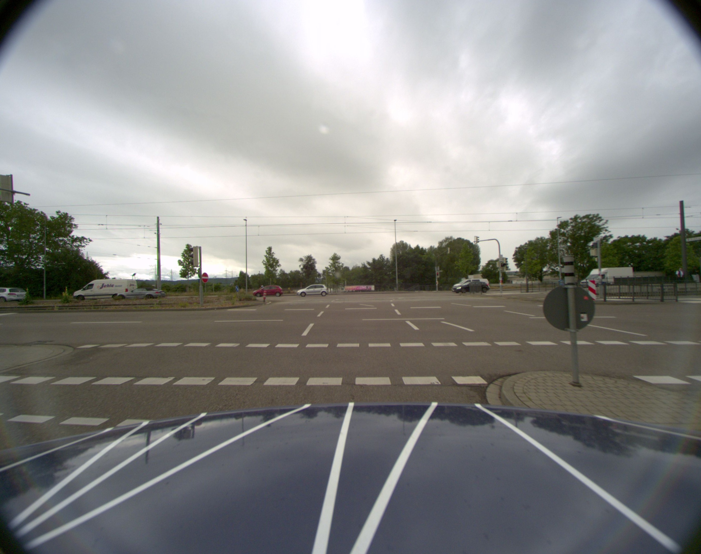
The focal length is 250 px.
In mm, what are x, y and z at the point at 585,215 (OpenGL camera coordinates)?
(52609, 14479, -55431)

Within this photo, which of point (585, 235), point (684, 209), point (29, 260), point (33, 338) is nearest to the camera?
point (33, 338)

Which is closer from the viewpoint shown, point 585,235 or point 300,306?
point 300,306

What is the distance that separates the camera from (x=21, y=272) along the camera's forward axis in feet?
115

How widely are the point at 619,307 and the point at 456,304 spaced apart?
23.4 feet

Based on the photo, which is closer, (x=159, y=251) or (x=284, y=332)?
(x=284, y=332)

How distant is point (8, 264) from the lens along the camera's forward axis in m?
34.4

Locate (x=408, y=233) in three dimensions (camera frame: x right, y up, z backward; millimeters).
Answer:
(4646, 3817, -20139)

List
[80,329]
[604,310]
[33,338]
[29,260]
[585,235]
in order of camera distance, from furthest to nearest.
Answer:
[585,235]
[29,260]
[604,310]
[80,329]
[33,338]

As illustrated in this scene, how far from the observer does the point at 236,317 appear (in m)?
11.1

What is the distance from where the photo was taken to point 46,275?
36032mm

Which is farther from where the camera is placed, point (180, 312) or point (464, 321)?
point (180, 312)

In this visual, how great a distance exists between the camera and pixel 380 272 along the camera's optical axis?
67264mm

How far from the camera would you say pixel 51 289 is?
39707 millimetres

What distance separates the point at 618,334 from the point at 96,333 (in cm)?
1615

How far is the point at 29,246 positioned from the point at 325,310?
4839 centimetres

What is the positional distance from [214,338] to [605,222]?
76498 millimetres

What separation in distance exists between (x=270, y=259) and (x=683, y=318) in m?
41.3

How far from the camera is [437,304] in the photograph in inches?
598

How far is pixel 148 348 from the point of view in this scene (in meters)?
6.19

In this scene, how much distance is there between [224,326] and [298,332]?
131 inches

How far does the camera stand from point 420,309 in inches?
510

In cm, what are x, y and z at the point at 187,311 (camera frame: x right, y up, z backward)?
(-856, -163, -1282)
